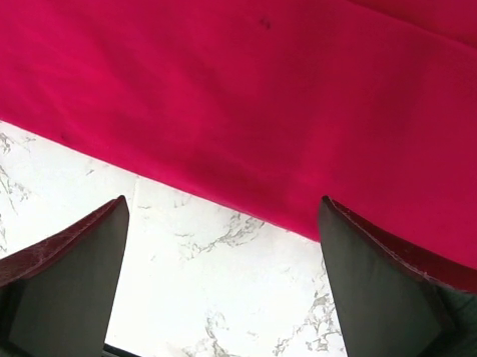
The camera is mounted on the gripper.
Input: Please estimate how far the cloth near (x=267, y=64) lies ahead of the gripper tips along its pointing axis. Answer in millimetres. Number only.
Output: 57
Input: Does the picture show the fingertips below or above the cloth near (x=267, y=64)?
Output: Below
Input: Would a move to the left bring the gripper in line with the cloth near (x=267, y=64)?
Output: No
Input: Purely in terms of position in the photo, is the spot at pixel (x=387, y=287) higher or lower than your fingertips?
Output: Lower
